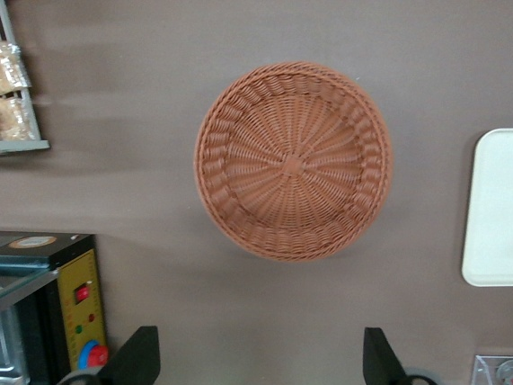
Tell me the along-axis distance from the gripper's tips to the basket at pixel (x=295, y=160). 16.1 in.
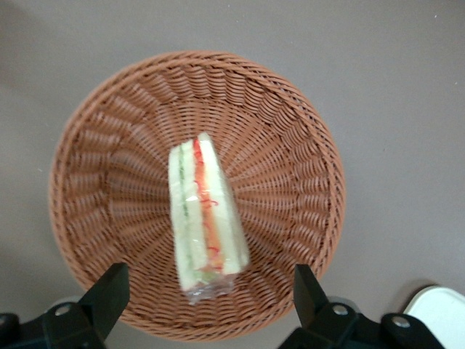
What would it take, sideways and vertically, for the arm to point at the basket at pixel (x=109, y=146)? Left: 4.8 in, up: 2.5 in.
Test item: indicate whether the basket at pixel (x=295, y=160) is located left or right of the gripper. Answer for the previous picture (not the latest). Right.
